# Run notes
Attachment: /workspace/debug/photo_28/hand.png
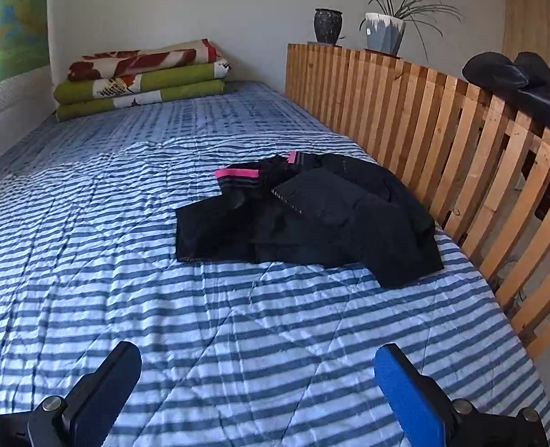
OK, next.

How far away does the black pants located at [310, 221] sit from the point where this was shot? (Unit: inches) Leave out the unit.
15.0
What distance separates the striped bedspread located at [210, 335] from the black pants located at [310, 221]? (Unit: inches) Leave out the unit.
7.9
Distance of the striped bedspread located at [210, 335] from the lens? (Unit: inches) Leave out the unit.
10.2
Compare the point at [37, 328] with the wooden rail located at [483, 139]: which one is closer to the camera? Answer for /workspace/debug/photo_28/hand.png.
point at [37, 328]
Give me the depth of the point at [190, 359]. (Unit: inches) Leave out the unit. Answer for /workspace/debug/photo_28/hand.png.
9.3
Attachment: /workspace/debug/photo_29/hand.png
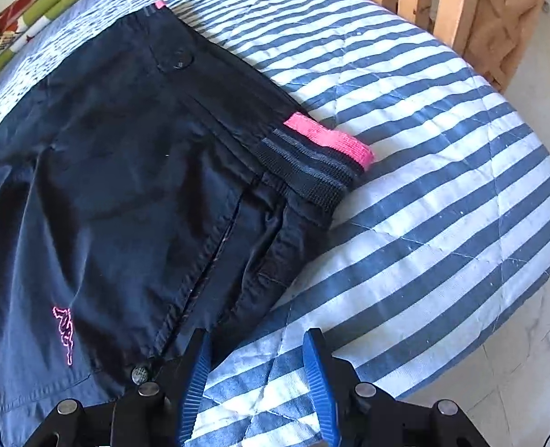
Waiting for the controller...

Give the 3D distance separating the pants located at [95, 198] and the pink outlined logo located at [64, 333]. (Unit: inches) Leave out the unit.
3.4
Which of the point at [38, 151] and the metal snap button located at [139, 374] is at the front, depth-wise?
metal snap button located at [139, 374]
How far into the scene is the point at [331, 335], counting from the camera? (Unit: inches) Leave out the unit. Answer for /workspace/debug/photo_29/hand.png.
4.3
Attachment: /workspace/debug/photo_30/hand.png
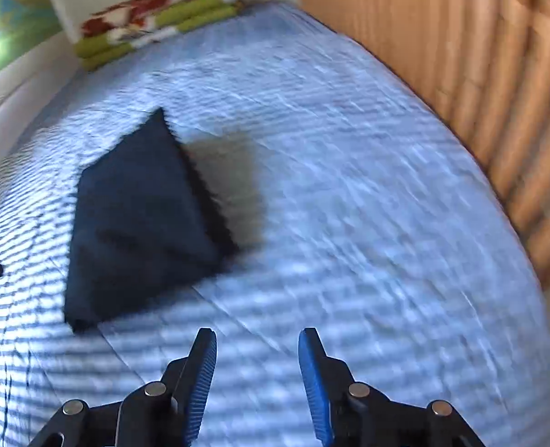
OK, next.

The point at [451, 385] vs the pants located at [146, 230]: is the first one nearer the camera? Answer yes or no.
yes
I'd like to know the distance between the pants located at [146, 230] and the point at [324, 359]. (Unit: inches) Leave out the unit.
8.7
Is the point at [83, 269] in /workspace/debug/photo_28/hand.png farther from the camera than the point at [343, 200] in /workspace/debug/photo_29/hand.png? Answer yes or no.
yes
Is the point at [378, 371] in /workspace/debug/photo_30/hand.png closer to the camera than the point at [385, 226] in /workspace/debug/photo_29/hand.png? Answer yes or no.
no
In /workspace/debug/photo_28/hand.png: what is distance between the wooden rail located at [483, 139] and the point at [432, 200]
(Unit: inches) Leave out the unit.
6.7
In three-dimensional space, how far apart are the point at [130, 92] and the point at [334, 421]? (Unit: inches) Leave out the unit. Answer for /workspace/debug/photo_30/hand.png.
29.7
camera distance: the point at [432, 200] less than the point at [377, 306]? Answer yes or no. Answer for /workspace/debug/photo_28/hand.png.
no
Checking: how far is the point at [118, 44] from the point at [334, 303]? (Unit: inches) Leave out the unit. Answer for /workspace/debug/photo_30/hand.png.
57.7
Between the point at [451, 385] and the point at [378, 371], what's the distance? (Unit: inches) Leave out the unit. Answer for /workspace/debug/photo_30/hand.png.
2.4
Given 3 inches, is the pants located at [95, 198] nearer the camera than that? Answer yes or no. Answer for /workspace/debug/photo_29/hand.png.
no
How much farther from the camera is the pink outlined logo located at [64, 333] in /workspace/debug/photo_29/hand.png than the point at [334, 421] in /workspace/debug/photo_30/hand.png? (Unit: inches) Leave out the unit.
2.3
